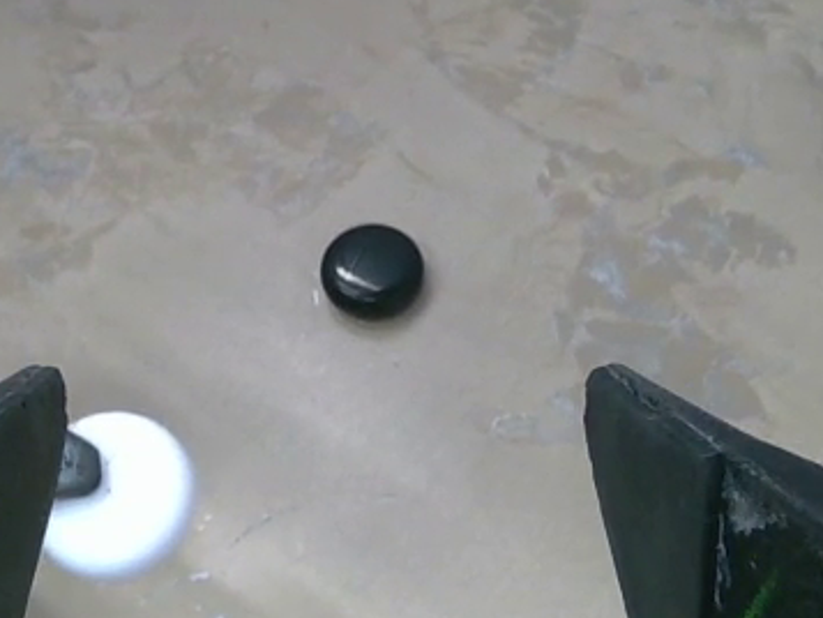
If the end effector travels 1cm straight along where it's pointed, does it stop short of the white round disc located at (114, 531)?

yes

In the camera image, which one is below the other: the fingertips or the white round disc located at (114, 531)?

the white round disc located at (114, 531)

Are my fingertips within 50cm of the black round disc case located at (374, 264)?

yes

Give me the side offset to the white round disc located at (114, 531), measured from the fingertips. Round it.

left by 6cm

